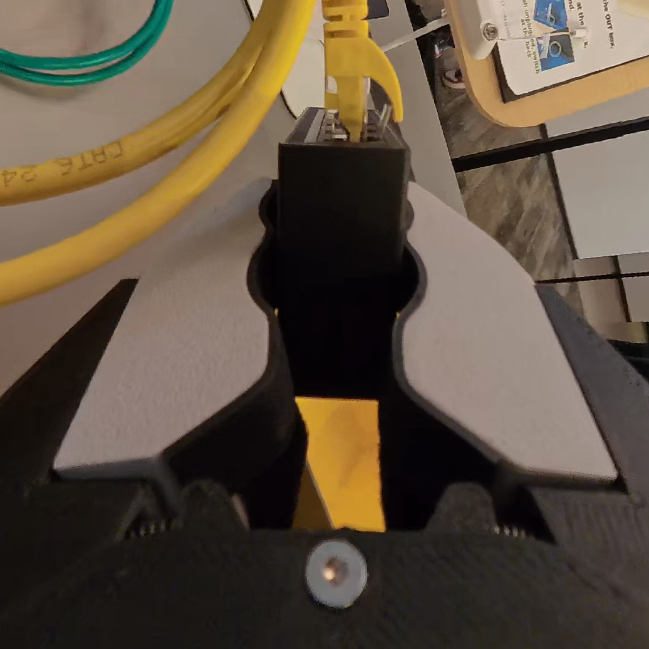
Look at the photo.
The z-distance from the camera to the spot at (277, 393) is 0.078 m.
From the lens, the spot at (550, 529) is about 0.062 m away.
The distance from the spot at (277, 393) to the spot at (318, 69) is 0.453 m.
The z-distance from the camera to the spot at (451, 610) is 0.053 m.
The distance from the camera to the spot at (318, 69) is 0.450 m.
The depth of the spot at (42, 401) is 0.074 m.
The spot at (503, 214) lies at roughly 3.225 m from the camera.
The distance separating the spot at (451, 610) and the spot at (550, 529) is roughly 0.017 m.
